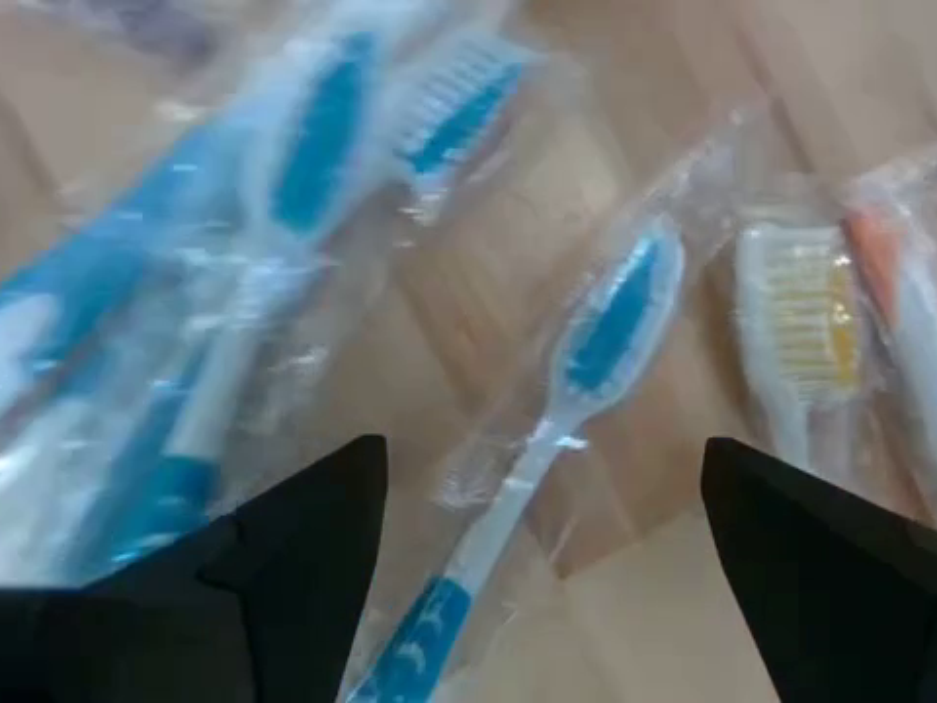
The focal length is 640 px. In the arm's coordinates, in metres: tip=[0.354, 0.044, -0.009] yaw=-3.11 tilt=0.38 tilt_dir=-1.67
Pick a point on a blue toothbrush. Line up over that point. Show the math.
Blue toothbrush: pixel (617, 329)
Spot straight below the gripper: (545, 459)
Gap right in the image ≈ 0.014 m
Gap up in the image ≈ 0.024 m
Image right, in the arm's axes = (cos(yaw), sin(yaw)) = (cos(-3.11), sin(-3.11)) = (-1.000, -0.032)
Image up, in the arm's axes = (-sin(yaw), cos(yaw)) = (0.032, -1.000)
Move = gap right * image right + gap up * image up = 0.014 * (-1.000, -0.032) + 0.024 * (0.032, -1.000) = (-0.013, -0.024) m
Target = tip + move = (0.354, 0.044) + (-0.013, -0.024) = (0.341, 0.020) m
Length of the move = sqrt((-0.013)^2 + (-0.024)^2) = 0.027 m
Already lined up (within 0.02 m)? 0.027 >= 0.02, so no
